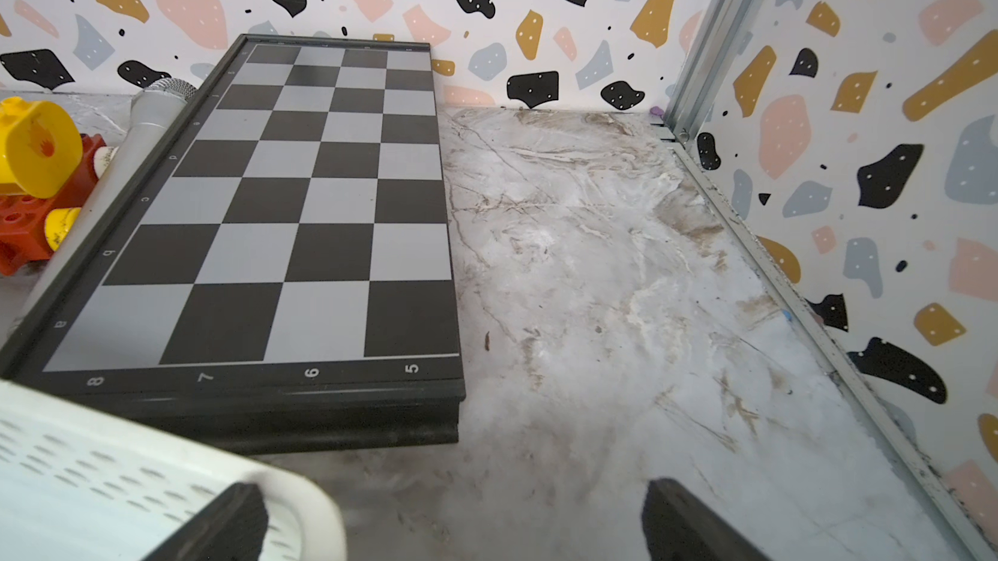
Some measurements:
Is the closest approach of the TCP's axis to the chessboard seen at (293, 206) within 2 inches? No.
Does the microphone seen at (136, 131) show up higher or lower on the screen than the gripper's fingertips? The microphone seen at (136, 131) is higher in the camera image.
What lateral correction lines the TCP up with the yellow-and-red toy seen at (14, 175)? The lateral shift required before the jaws line up with the yellow-and-red toy seen at (14, 175) is 9.2 inches to the left.
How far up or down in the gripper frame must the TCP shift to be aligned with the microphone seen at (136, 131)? In the wrist view, the vertical jog that puts the tool tip in line with the microphone seen at (136, 131) is 1.8 inches up.
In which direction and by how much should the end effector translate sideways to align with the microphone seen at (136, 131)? The TCP must translate sideways to align with the microphone seen at (136, 131), by 8.4 inches to the left.
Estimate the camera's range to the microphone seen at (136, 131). The camera is separated from the microphone seen at (136, 131) by 10.5 inches.
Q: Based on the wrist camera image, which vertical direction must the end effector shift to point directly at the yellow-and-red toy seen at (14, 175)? To be aimed dead at the yellow-and-red toy seen at (14, 175), I should move in my camera view up.
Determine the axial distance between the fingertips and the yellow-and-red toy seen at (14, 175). Counting only the direction the gripper points, the yellow-and-red toy seen at (14, 175) is ahead of the jaw tips by 5.8 inches.
